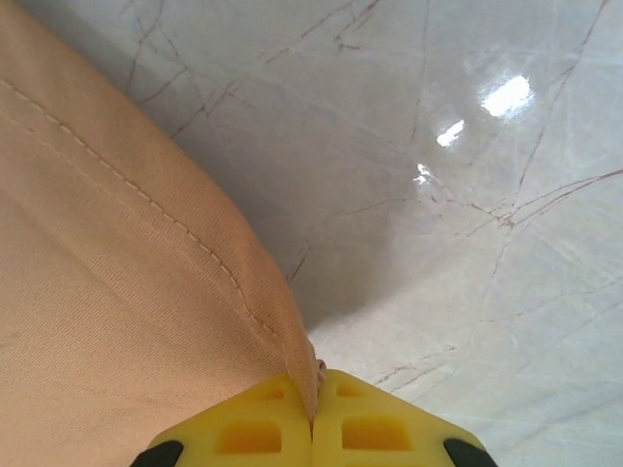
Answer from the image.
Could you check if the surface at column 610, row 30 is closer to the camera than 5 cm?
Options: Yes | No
No
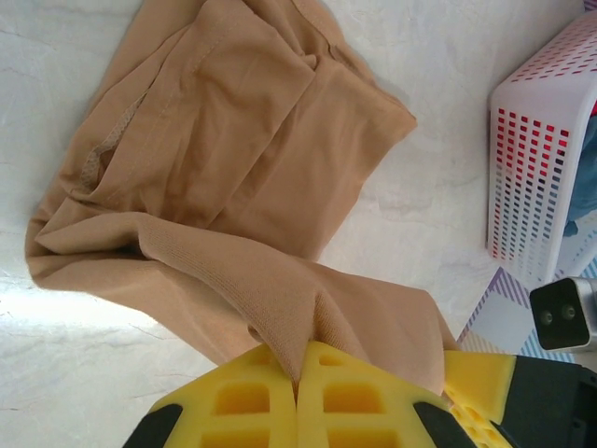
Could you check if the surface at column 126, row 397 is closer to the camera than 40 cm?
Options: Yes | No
Yes
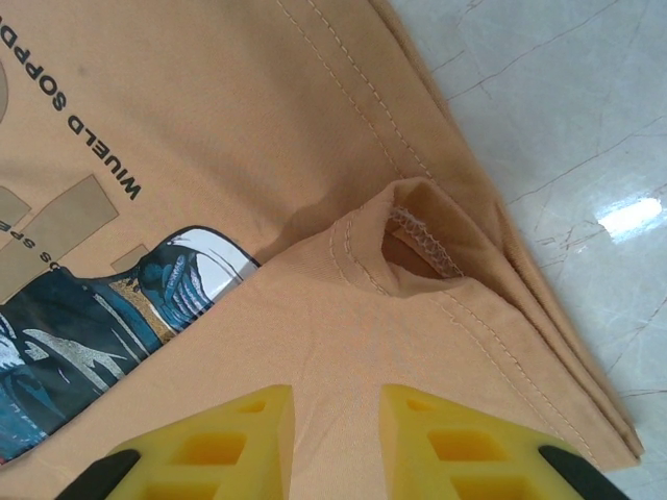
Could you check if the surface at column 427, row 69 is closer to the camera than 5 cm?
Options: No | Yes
No
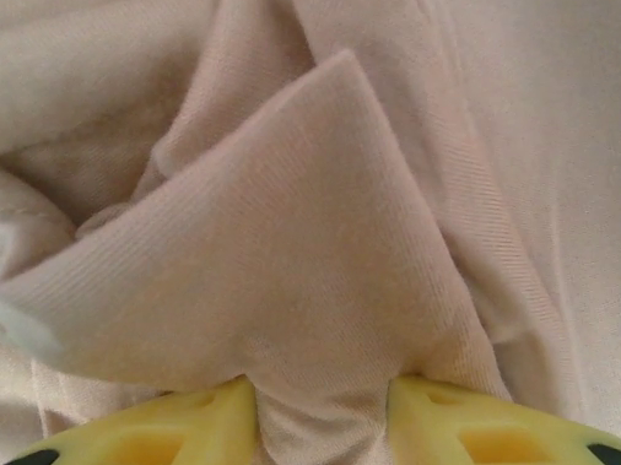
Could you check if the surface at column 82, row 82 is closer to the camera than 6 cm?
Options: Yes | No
No
